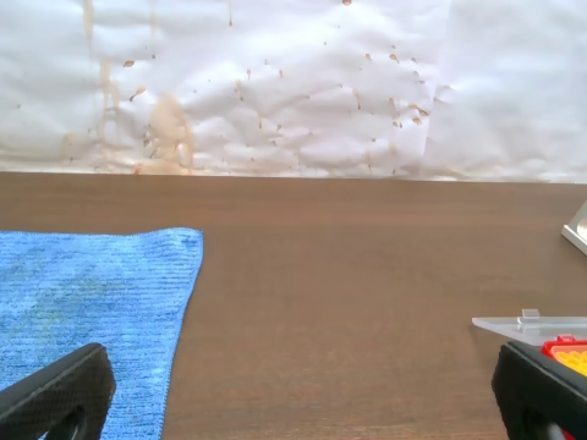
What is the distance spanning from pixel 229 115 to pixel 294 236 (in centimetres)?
22.7

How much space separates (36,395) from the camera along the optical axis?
7.5 cm

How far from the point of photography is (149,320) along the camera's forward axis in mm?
341

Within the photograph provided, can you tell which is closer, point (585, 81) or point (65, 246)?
point (65, 246)

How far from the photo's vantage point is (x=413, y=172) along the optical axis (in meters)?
0.653

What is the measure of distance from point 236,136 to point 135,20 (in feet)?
0.658

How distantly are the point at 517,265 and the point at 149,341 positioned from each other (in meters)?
0.396

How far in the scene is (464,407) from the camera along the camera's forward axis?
0.285 meters

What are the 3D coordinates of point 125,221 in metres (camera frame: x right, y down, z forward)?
(-0.205, 0.002, 0.484)

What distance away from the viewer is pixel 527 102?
0.618 m

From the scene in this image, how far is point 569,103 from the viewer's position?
0.623 meters

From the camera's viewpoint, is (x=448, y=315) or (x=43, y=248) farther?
(x=43, y=248)

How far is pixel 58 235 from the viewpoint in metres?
0.448

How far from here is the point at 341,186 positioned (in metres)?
0.614

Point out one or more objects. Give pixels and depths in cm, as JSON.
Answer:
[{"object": "cloth", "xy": [47, 307], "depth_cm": 34.7}]

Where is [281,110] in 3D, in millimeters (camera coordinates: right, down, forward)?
(-17, -163, 590)

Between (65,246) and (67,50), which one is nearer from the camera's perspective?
(65,246)

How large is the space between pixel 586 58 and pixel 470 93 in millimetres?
181
